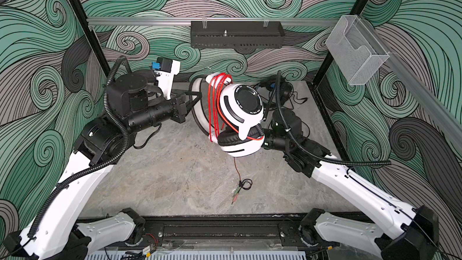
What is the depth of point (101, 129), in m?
0.391
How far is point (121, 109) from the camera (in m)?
0.383
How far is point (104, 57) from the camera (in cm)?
114.2
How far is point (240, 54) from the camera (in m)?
1.166
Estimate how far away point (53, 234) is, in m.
0.362
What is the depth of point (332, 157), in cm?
51.4
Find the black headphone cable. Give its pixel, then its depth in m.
(306, 99), 1.176 m
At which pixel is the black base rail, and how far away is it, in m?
(288, 229), 0.751 m
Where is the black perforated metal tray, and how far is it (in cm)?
(249, 35), 98.9 cm
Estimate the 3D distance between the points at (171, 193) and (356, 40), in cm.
104.5
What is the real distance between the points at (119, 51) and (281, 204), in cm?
104.6
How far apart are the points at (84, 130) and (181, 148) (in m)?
0.623
